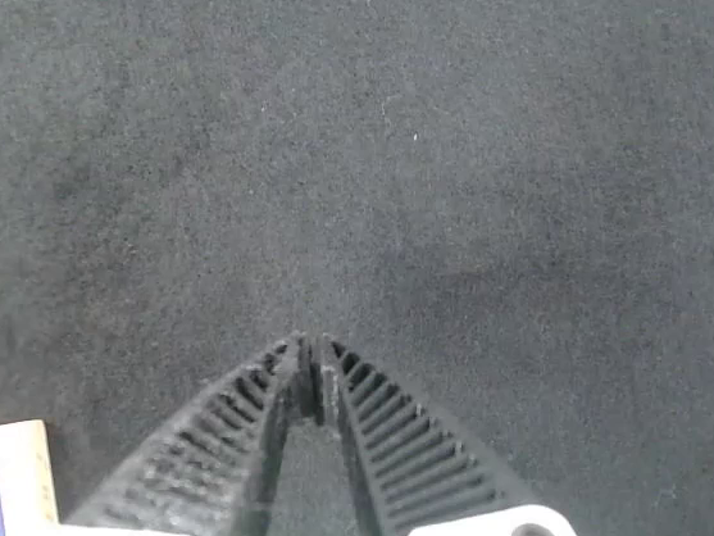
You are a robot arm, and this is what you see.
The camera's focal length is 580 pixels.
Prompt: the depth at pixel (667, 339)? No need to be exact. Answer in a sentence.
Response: That's 179 millimetres.

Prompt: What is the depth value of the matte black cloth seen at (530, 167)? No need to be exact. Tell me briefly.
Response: 184 millimetres or so.

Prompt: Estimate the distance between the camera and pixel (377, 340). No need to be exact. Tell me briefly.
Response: Looks like 176 millimetres.

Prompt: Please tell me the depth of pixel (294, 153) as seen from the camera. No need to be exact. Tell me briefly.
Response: Close to 182 millimetres.

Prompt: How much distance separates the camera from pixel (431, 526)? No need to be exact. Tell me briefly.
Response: Approximately 78 millimetres.

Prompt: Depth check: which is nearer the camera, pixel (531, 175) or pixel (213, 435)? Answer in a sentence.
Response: It looks like pixel (213, 435) is nearer.

